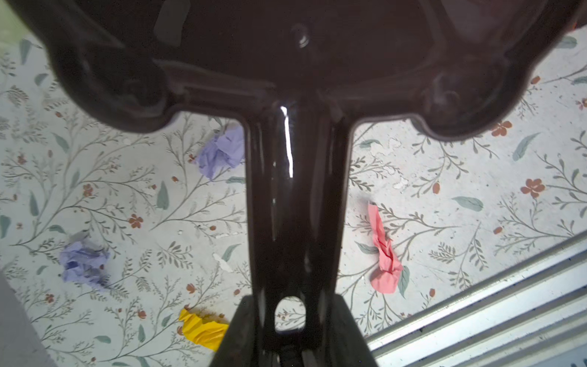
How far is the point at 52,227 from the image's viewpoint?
34.0 cm

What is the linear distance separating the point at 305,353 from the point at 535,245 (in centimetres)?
28.8

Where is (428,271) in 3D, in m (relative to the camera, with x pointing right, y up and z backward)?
(0.144, -0.087, -0.272)

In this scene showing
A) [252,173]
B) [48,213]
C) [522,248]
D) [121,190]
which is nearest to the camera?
[252,173]

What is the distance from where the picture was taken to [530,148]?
238 millimetres

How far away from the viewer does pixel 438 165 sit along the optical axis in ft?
0.831

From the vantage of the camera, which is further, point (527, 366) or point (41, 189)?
point (41, 189)

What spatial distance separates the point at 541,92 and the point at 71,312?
607mm

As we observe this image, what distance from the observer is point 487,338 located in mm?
275

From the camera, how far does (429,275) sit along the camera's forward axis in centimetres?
27.2

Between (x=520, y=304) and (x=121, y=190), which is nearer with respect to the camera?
(x=520, y=304)

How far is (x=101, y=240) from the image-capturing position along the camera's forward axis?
33.0cm

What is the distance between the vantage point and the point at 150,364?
0.347 m

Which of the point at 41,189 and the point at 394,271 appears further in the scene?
the point at 41,189

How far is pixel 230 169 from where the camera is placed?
0.289 metres

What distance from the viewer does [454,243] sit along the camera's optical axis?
0.263 meters

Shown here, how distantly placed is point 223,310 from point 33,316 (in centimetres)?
29.6

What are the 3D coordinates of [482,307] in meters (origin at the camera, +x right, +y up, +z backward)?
(0.197, -0.120, -0.270)

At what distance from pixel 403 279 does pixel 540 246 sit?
5.26 inches

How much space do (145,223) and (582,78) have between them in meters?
0.477

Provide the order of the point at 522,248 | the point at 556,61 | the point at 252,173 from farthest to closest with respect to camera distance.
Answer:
1. the point at 522,248
2. the point at 556,61
3. the point at 252,173

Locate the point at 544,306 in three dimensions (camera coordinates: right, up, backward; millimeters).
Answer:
(254, -115, -262)

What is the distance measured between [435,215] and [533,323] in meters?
0.140
